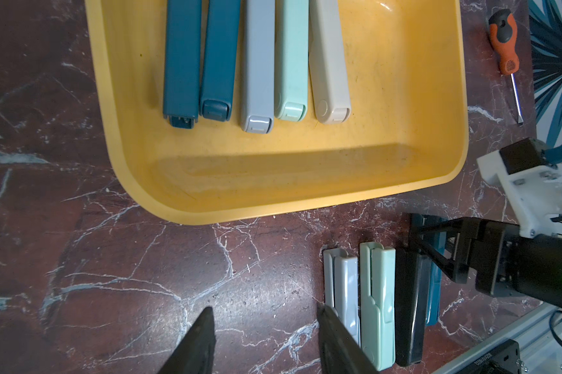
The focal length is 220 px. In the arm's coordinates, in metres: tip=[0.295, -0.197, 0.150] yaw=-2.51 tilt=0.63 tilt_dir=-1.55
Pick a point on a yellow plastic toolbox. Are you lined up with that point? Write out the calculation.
Yellow plastic toolbox: pixel (212, 173)
Spot straight below the gripper: (215, 250)
Gap right in the picture ~ -0.005 m
Gap up in the picture ~ 0.072 m
Picture right, in the arm's axes = (cos(yaw), sin(yaw)) = (cos(-2.51), sin(-2.51)) = (-0.807, -0.590)
Picture up, in the arm's axes = (-sin(yaw), cos(yaw)) = (0.590, -0.807)
Move = gap right * picture right + gap up * picture up = -0.005 * (-0.807, -0.590) + 0.072 * (0.590, -0.807) = (0.047, -0.055) m
Goal = tip + move = (0.295, -0.197) + (0.047, -0.055) = (0.342, -0.252) m
Length of the move = sqrt(0.047**2 + (-0.055)**2) = 0.072 m
Lined up (within 0.02 m)? 0.072 >= 0.02, so no
